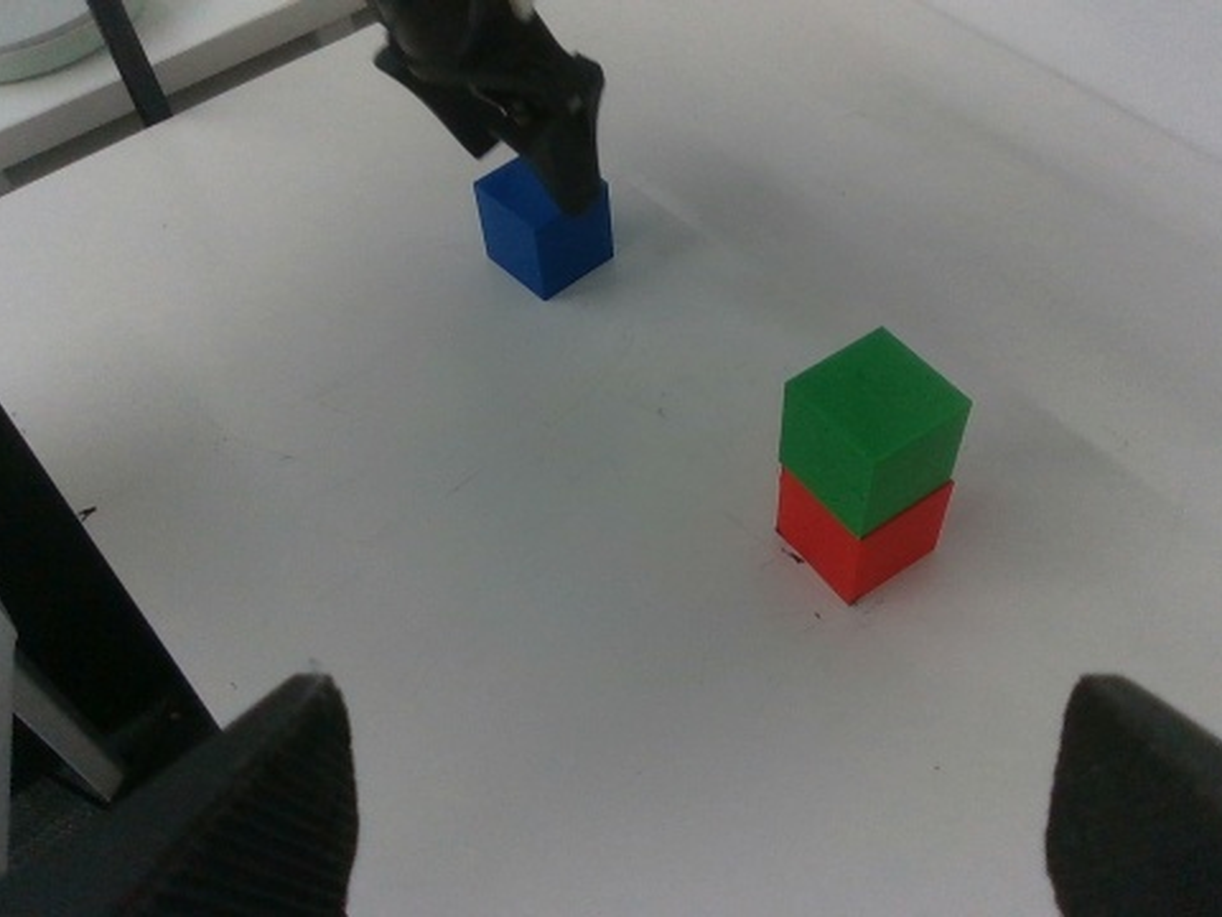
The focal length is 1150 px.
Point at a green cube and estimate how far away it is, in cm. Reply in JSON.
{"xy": [877, 416], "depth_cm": 42.3}
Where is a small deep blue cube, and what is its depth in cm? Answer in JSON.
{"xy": [548, 245], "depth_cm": 58.4}
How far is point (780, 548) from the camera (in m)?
0.510
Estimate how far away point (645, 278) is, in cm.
61.2
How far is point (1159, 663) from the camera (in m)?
0.471
